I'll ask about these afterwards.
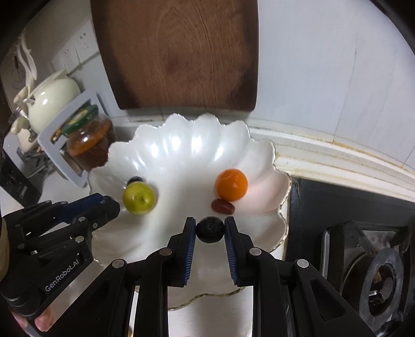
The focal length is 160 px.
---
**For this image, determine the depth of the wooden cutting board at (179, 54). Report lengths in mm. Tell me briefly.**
Depth: 166 mm.

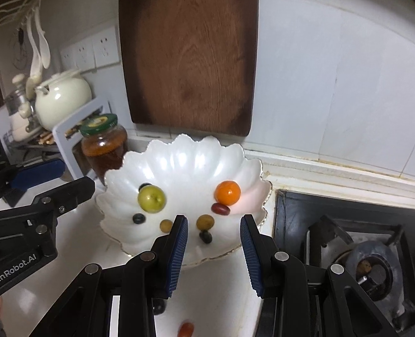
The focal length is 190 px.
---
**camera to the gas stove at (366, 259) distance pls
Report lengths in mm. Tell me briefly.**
Around 181 mm.

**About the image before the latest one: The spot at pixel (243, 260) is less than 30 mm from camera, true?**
no

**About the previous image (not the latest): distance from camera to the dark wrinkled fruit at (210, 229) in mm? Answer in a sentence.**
The camera is 111 mm from the dark wrinkled fruit at (210, 229).

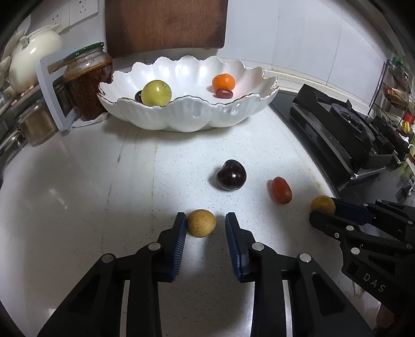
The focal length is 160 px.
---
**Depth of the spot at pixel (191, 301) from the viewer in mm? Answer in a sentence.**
It's about 89 mm away.

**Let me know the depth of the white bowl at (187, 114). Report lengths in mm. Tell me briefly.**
Somewhere near 142 mm.

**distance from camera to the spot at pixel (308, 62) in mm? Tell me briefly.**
320 mm, roughly.

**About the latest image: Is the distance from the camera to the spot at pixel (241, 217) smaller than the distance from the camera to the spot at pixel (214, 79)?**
yes

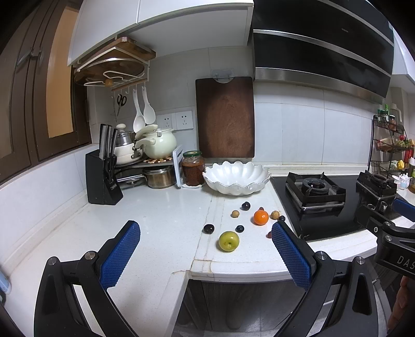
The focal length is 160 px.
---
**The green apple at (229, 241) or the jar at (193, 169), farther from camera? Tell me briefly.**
the jar

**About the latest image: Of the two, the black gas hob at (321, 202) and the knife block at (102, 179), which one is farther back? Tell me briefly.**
The knife block.

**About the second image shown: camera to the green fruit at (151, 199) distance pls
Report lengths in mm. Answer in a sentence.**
That's 301 mm.

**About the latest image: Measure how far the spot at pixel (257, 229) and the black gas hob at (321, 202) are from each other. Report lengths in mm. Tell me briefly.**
Approximately 260 mm.

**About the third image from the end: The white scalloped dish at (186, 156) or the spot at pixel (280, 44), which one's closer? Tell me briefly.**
Going with the spot at pixel (280, 44).

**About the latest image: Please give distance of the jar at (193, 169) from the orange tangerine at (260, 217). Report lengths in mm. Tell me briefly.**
Best guess: 359 mm.

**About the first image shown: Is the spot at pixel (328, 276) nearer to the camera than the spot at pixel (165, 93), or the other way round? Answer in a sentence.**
The spot at pixel (328, 276) sits closer.

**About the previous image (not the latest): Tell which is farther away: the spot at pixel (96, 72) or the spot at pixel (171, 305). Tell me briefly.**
The spot at pixel (96, 72).

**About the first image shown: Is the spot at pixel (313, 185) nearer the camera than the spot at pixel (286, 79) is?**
no

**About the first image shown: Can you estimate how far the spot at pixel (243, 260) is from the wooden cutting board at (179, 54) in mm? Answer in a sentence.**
It comes to 237 mm.

